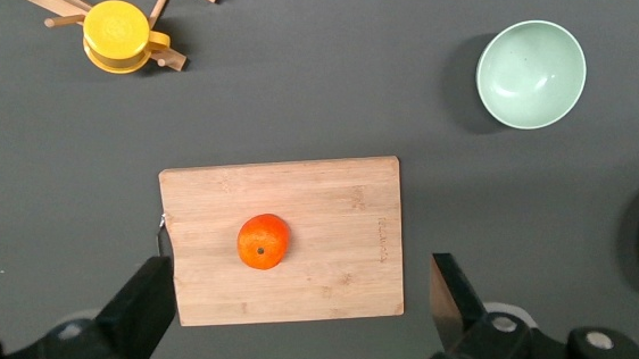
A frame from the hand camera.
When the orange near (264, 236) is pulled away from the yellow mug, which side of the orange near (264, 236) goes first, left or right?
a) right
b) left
a

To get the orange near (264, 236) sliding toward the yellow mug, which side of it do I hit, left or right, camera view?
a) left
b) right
b

